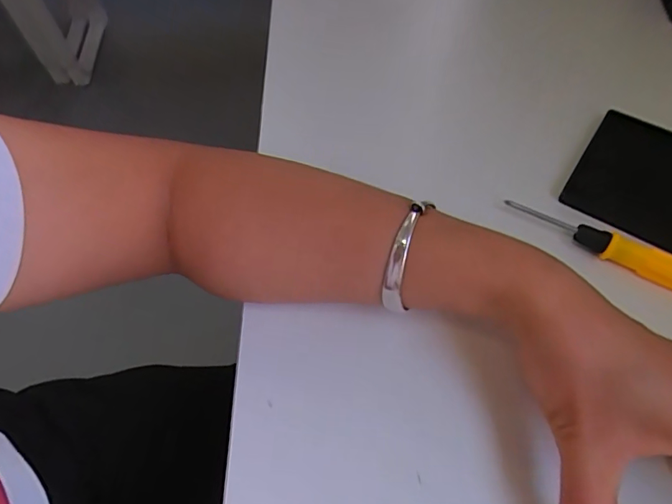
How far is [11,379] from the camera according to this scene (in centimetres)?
48.7

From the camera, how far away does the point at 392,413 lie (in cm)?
25.1

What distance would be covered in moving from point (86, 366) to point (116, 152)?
345 millimetres

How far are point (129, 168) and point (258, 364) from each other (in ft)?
0.41

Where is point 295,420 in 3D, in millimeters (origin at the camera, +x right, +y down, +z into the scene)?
(-22, 91, 253)

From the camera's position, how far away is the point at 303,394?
257 millimetres

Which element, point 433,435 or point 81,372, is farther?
point 81,372

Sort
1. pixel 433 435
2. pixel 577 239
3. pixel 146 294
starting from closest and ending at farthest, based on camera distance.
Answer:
pixel 433 435 < pixel 577 239 < pixel 146 294

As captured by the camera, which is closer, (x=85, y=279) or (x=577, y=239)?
(x=85, y=279)

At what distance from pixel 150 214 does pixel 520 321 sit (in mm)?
191

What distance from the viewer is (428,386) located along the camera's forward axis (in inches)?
9.97

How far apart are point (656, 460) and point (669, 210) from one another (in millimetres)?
165

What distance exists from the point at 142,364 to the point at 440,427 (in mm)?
375

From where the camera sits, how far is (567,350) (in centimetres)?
20.4

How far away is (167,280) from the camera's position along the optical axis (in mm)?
467

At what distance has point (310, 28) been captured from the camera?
394 mm

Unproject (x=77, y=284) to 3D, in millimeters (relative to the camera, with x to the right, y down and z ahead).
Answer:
(-137, 17, 248)

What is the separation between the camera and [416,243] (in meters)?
0.23

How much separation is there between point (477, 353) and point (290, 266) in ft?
0.36

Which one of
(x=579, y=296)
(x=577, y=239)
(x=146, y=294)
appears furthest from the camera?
(x=146, y=294)

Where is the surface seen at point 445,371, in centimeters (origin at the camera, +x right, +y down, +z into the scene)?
(5.9, 6.4, 25.4)

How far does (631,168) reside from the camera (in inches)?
12.87

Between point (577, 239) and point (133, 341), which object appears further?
point (133, 341)
